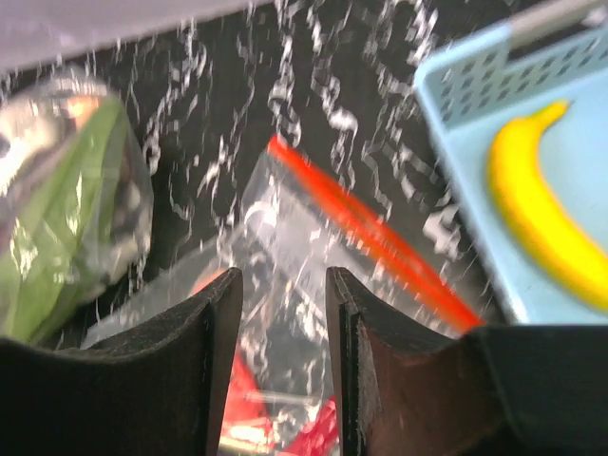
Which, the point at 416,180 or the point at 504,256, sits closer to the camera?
the point at 504,256

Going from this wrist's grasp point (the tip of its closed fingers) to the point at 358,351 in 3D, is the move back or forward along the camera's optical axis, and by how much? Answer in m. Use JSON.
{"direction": "back", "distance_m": 0.060}

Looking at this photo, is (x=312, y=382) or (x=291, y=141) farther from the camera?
(x=291, y=141)

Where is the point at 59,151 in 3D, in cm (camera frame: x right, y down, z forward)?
(-23.0, -7.5, 34.7)

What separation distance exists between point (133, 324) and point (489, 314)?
31.8cm

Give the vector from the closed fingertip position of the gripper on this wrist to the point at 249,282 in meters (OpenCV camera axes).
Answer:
(-0.042, 0.029, 0.188)

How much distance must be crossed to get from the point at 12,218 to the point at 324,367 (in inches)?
11.96

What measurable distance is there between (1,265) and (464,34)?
1.513 feet

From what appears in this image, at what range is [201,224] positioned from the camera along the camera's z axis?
37.0cm

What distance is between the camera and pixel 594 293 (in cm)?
23.4

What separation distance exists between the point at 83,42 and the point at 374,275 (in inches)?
20.14

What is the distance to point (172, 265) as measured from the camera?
0.37 meters

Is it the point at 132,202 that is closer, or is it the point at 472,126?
the point at 472,126

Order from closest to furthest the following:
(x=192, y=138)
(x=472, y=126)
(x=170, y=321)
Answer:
(x=170, y=321) < (x=472, y=126) < (x=192, y=138)

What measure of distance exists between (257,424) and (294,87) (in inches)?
12.34

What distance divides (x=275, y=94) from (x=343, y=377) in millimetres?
332

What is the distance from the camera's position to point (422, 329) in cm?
8.3

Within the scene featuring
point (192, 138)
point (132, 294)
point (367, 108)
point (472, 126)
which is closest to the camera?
point (472, 126)

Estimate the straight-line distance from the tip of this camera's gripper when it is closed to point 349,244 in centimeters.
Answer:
17.5

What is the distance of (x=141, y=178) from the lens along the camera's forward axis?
0.36 metres

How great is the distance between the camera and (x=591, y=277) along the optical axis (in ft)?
0.76

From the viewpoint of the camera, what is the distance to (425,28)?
35.1 centimetres

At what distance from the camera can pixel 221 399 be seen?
4.68 inches

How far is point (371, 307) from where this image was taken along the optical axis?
0.10m

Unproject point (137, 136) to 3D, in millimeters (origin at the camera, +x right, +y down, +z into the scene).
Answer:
(-195, -111, 432)

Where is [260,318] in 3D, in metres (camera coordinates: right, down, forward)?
(-0.038, 0.076, 0.324)

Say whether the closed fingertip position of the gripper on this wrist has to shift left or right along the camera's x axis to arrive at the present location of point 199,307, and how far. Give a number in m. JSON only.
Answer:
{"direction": "left", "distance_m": 0.020}
